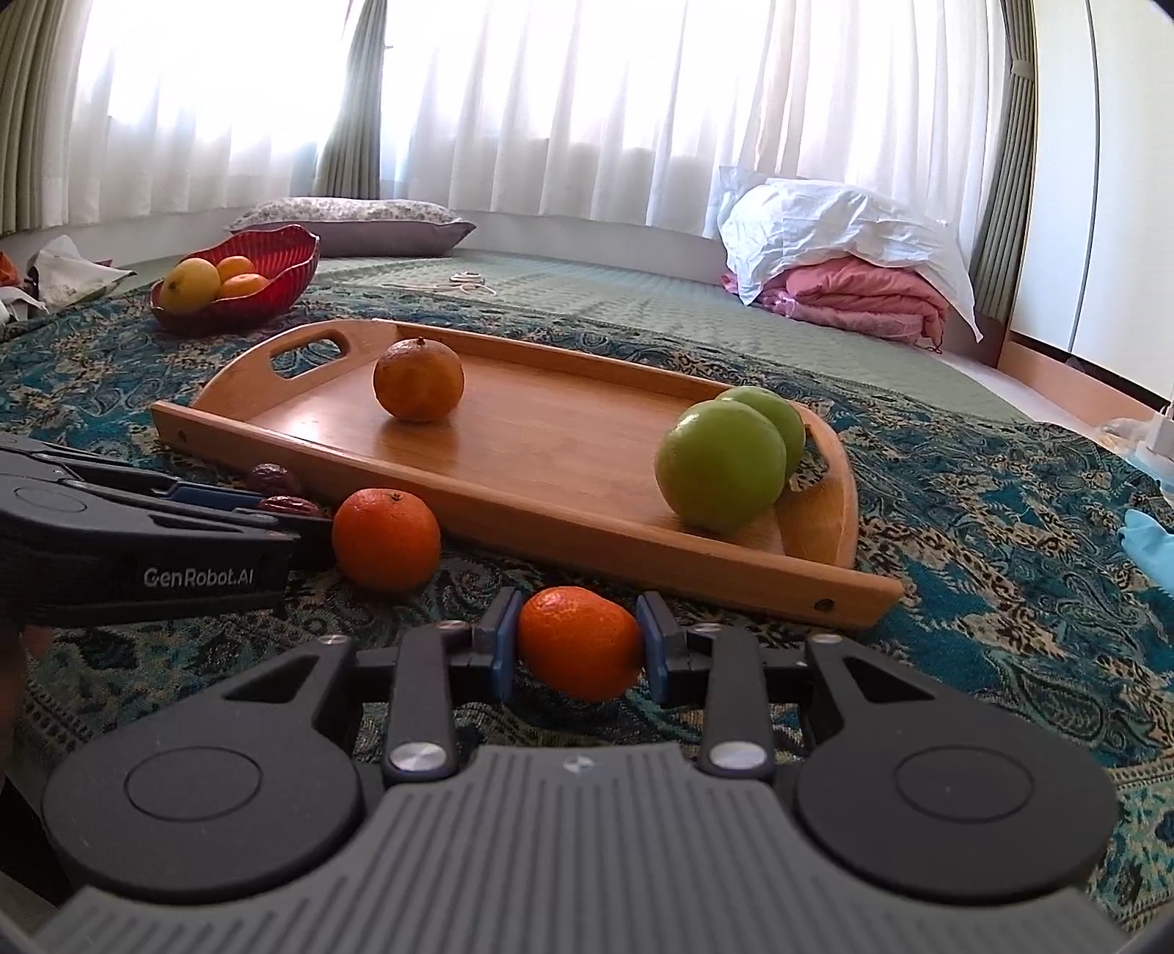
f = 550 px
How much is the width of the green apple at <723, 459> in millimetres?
The width of the green apple at <723, 459> is 57 millimeters.
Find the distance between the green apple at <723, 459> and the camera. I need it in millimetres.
The camera is separated from the green apple at <723, 459> by 218 millimeters.
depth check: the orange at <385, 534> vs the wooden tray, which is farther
Given the orange at <385, 534> and the wooden tray, the farther one from the lens is the wooden tray.
